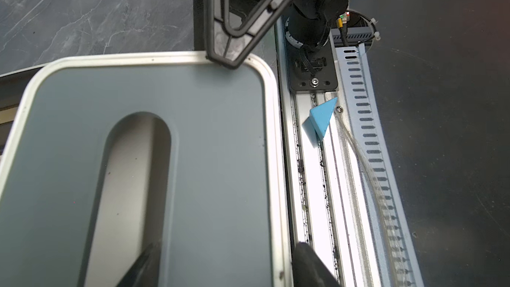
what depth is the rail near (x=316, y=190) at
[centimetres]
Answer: 32.6
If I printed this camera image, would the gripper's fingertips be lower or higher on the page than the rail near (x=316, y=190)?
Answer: lower
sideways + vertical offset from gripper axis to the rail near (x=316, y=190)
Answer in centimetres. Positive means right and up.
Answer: [11.3, -14.1]
